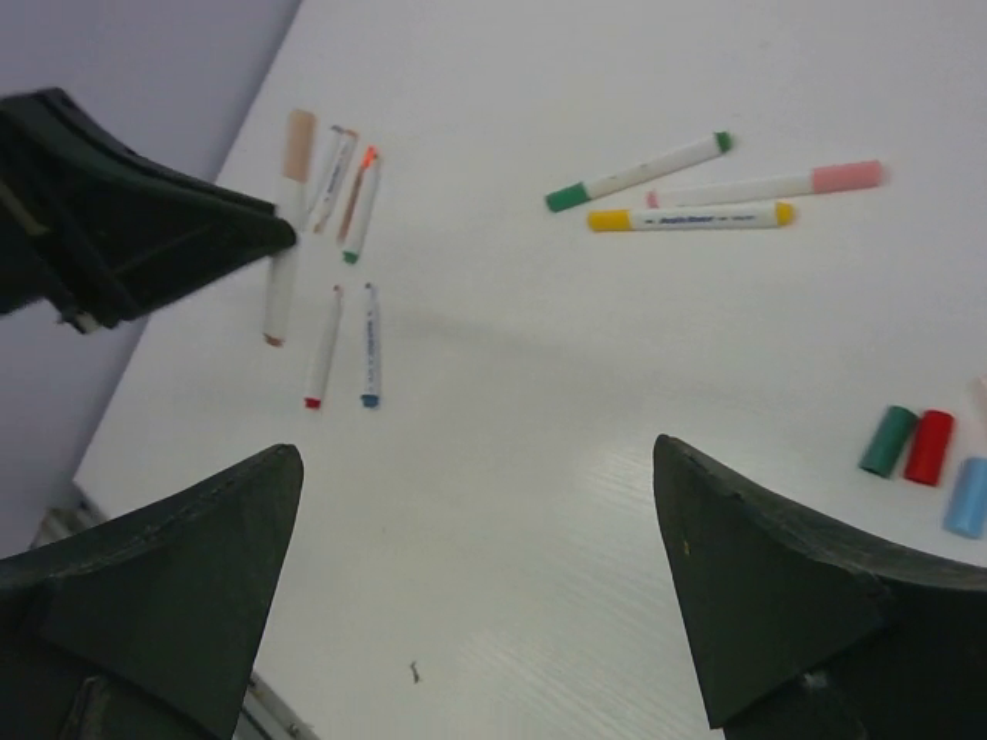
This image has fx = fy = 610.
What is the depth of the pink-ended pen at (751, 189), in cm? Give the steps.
Actual size ≈ 12.3 cm
Edges: (647, 203), (882, 172)
Size in the image = √((882 − 647)² + (203 − 172)²) = 237 px
Depth = focal length × actual size / size in the image = 610 × 12.3 / 237 = 31.7 cm
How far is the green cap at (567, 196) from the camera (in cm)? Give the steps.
Actual size ≈ 2.8 cm
Edges: (546, 204), (586, 191)
Size in the image = √((586 − 546)² + (204 − 191)²) = 42 px
Depth = focal length × actual size / size in the image = 610 × 2.8 / 42 = 40.7 cm
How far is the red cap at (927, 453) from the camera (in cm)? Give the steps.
Actual size ≈ 3.1 cm
Edges: (919, 483), (939, 411)
Size in the image = √((939 − 919)² + (483 − 411)²) = 75 px
Depth = focal length × actual size / size in the image = 610 × 3.1 / 75 = 25.2 cm
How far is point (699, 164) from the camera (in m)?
0.366
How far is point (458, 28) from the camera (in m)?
0.568
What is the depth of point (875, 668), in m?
0.062
